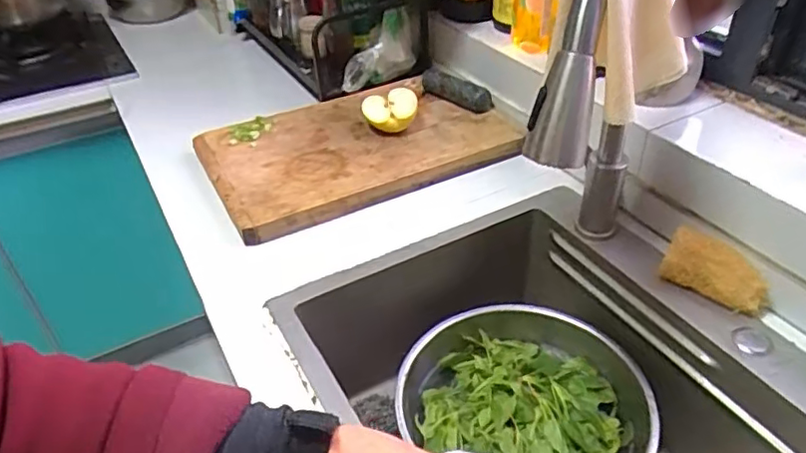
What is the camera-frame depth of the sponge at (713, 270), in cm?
67.0
